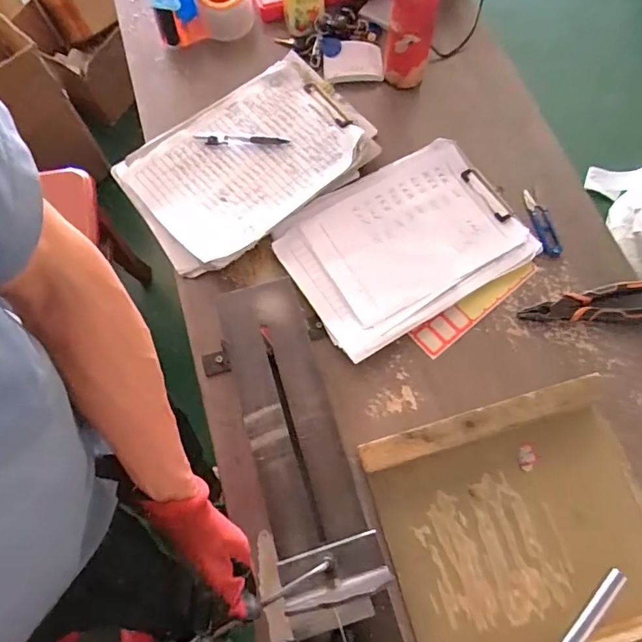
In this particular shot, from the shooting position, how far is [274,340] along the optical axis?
22.89 inches

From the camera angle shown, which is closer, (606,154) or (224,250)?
(224,250)

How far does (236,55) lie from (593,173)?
3.455 ft

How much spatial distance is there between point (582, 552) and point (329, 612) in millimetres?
281

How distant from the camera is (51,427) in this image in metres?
0.300

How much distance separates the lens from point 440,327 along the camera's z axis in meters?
0.622

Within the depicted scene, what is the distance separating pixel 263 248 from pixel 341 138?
0.627 ft

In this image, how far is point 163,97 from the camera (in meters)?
0.806

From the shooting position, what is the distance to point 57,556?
36.1 centimetres

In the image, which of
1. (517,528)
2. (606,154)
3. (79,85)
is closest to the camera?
(517,528)

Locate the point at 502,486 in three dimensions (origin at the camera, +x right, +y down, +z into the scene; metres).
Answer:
(0.204, 0.187, 0.547)

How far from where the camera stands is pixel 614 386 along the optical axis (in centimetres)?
59.4

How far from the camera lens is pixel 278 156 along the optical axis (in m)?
0.683

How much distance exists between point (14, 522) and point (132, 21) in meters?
0.867

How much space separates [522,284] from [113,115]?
1.351m

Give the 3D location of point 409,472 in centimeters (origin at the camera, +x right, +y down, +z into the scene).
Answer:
(10.2, 17.4, 56.0)

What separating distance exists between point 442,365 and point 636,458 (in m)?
0.241

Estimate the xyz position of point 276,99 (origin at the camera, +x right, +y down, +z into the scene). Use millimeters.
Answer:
(-66, -325, 712)

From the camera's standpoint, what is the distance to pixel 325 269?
2.117 ft

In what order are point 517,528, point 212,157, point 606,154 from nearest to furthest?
point 517,528 → point 212,157 → point 606,154

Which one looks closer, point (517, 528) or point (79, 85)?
point (517, 528)

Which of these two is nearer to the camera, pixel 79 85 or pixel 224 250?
pixel 224 250

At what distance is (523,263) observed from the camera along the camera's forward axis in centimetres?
63.9
